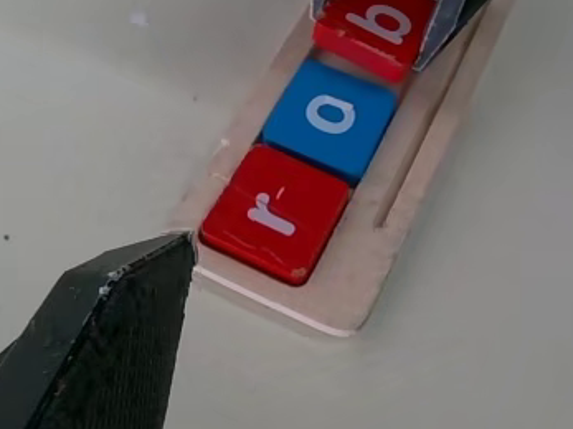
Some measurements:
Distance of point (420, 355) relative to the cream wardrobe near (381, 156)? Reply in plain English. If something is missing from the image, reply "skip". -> skip
